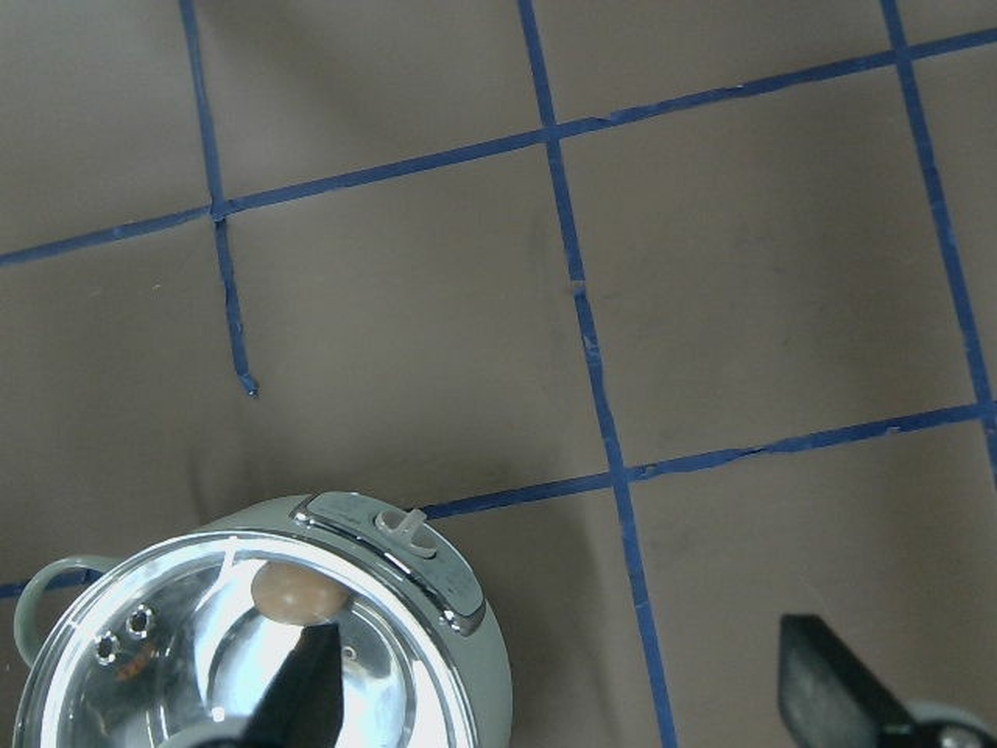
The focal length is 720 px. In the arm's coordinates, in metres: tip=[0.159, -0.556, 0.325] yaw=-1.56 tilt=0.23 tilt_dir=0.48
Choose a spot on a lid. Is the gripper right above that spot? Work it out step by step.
Lid: at (167, 653)
Spot straight below the gripper: (575, 516)
Gap right in the picture ≈ -0.248 m
Gap up in the picture ≈ -0.074 m
Picture right, in the arm's axes = (cos(yaw), sin(yaw)) = (cos(-1.56), sin(-1.56)) = (0.011, -1.000)
Picture up, in the arm's axes = (-sin(yaw), cos(yaw)) = (1.000, 0.011)
Move = gap right × picture right + gap up × picture up = -0.248 × (0.011, -1.000) + (-0.074) × (1.000, 0.011) = (-0.077, 0.247) m
New position = tip + move = (0.159, -0.556) + (-0.077, 0.247) = (0.082, -0.309) m
Distance to move = √((-0.077)² + 0.247²) = 0.259 m
Lined up (within 0.02 m)? 0.259 ≥ 0.02, so no
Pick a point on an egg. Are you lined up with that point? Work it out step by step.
Egg: at (292, 592)
Spot straight below the gripper: (575, 516)
Gap right in the picture ≈ -0.165 m
Gap up in the picture ≈ -0.036 m
Picture right, in the arm's axes = (cos(yaw), sin(yaw)) = (cos(-1.56), sin(-1.56)) = (0.011, -1.000)
Picture up, in the arm's axes = (-sin(yaw), cos(yaw)) = (1.000, 0.011)
Move = gap right × picture right + gap up × picture up = -0.165 × (0.011, -1.000) + (-0.036) × (1.000, 0.011) = (-0.038, 0.165) m
New position = tip + move = (0.159, -0.556) + (-0.038, 0.165) = (0.121, -0.391) m
Distance to move = √((-0.038)² + 0.165²) = 0.169 m
Lined up (within 0.02 m)? 0.169 ≥ 0.02, so no
